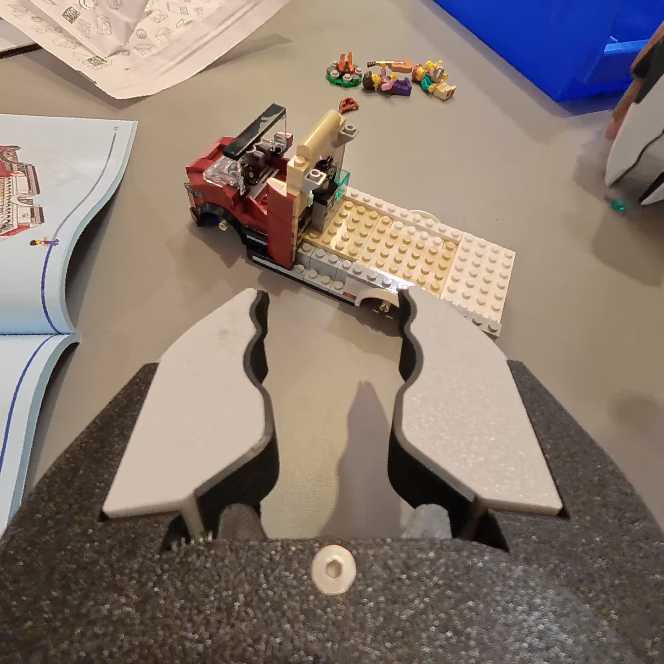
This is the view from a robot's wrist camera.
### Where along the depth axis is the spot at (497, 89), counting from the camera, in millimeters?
348 millimeters.

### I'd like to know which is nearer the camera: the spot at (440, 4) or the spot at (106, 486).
The spot at (106, 486).

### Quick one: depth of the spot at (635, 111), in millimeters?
244 millimeters.

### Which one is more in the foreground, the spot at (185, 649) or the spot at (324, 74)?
The spot at (185, 649).

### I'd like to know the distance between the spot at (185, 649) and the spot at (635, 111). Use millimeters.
354 millimeters.

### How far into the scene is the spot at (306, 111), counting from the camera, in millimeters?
294 millimeters.

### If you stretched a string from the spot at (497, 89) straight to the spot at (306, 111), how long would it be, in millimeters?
197 millimeters.

